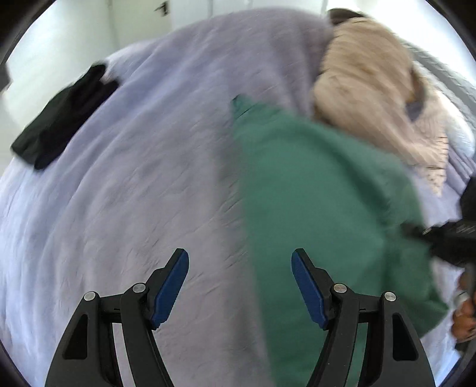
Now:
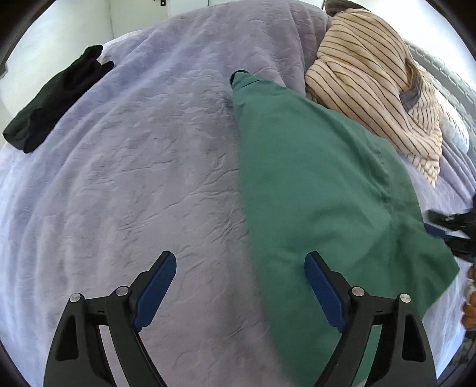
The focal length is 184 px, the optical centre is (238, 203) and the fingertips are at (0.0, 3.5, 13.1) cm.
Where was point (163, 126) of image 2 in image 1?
[174, 152]
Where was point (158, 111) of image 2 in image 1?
[168, 134]
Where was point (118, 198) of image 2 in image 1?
[135, 226]
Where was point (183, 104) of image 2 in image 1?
[193, 127]
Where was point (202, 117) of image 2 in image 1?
[213, 141]
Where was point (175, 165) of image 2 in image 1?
[190, 194]
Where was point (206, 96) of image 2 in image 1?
[216, 119]
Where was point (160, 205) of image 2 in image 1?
[176, 233]
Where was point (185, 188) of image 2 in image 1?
[200, 216]
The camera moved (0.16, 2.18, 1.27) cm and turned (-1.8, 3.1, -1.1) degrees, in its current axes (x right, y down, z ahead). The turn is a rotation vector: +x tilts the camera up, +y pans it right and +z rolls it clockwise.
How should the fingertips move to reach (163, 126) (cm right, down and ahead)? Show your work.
Same point in image 1: (174, 152)
Lens distortion: too large to triangulate
Estimated depth ~ 20.9 cm
Right of the camera ~ -9.7 cm
Down from the camera ~ -9.9 cm
Offset = (right, down, depth) - fingertips = (-9.7, -9.9, 20.9) - (0.0, 3.5, 13.1) = (-9.7, -13.4, 7.8) cm
Is that point where the fingertips would close? no
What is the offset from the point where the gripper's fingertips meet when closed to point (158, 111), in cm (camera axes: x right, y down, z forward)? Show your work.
Same point in image 1: (168, 134)
Lens distortion: too large to triangulate
Estimated depth ~ 22.0 cm
Right of the camera ~ -11.4 cm
Down from the camera ~ -13.1 cm
Offset = (right, down, depth) - fingertips = (-11.4, -13.1, 22.0) - (0.0, 3.5, 13.1) = (-11.4, -16.6, 8.9) cm
Is that point where the fingertips would close? no
